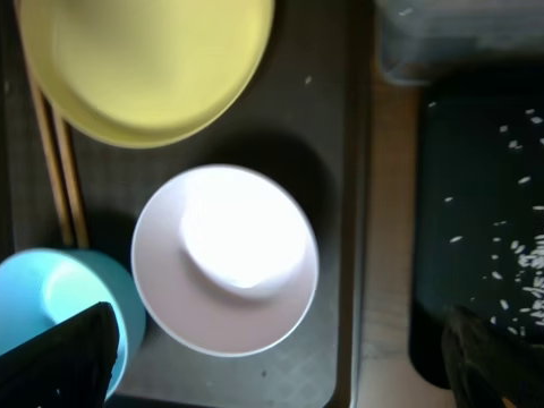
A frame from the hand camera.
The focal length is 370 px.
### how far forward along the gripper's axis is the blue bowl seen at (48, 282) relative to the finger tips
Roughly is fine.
About 17cm.

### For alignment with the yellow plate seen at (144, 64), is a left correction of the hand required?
Yes.

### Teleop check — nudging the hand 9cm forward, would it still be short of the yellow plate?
Yes.

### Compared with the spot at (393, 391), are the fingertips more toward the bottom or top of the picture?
Top.

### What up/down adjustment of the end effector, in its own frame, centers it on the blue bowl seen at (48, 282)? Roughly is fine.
Down 11cm.

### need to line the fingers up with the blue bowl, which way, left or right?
Left.

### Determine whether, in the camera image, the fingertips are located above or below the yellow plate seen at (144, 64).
Below.

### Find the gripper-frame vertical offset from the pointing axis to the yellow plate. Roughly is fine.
Up 5cm.

